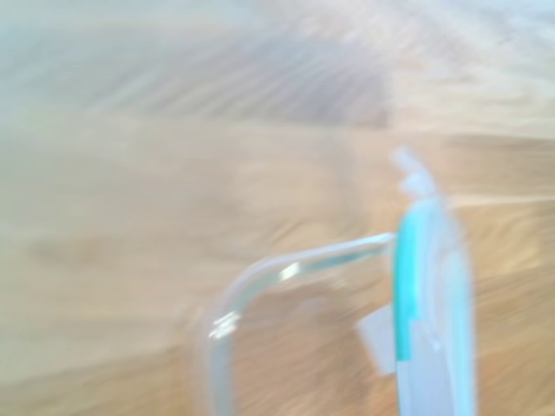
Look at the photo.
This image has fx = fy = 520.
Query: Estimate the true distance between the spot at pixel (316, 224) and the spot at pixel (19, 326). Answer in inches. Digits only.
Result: 6.0
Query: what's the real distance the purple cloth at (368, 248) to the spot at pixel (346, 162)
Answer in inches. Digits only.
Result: no purple cloth in view
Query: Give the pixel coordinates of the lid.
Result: (429, 295)
